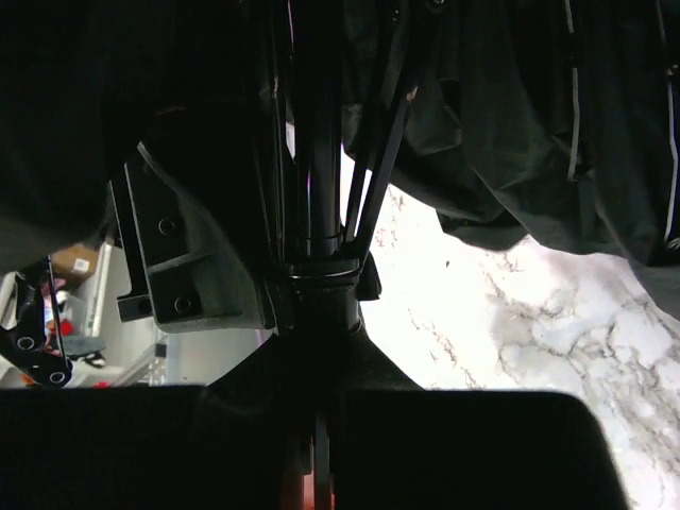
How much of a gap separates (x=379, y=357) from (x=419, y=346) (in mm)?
381

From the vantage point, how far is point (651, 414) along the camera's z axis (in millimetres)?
299

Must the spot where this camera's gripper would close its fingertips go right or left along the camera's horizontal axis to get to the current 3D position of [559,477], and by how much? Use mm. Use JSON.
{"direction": "right", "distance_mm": 21}

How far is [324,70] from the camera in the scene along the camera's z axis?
0.087 meters

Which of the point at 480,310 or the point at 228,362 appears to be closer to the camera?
the point at 480,310

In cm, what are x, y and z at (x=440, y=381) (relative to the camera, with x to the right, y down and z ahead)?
(10.0, 12.8, 42.7)

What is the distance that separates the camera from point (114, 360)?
81.41 inches

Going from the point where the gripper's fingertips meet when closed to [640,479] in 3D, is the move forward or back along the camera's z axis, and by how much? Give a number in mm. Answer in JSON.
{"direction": "forward", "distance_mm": 145}

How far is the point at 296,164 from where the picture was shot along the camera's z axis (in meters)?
0.094

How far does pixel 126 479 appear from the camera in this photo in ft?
0.096

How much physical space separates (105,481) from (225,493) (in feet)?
0.053

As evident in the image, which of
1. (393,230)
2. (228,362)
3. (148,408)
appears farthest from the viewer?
(228,362)

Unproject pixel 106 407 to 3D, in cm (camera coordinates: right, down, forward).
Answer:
(-1.9, 1.2, 3.3)

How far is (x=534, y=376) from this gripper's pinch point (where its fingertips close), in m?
0.289

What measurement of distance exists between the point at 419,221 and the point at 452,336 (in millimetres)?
148

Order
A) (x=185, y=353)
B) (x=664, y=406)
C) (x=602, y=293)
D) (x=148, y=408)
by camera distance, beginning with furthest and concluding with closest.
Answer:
(x=185, y=353)
(x=602, y=293)
(x=664, y=406)
(x=148, y=408)

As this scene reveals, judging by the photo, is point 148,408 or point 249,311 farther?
point 249,311

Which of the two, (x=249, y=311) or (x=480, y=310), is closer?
(x=249, y=311)

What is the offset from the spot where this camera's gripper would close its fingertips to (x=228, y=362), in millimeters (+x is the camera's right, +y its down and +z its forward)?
(-192, 164, 575)

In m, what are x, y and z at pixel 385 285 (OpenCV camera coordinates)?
(0.052, 0.035, 0.517)

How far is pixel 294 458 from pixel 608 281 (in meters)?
0.359

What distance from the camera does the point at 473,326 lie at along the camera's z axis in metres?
0.418

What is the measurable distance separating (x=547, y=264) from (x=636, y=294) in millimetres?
76

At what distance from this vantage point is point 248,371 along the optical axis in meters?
0.084

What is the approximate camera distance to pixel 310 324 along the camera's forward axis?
104 millimetres

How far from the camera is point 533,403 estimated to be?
0.107 feet
